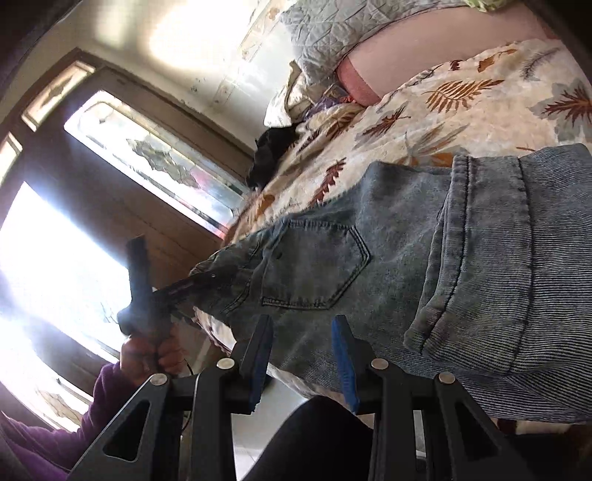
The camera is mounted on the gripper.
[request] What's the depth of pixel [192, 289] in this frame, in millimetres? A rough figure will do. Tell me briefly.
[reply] I'd estimate 242 millimetres.
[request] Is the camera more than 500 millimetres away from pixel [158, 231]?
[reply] Yes.
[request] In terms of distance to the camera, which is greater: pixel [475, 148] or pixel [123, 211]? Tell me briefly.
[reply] The more distant is pixel [123, 211].
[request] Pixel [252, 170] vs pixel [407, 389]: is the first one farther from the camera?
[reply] Yes.
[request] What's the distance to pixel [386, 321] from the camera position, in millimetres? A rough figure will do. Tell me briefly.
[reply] About 155 millimetres.
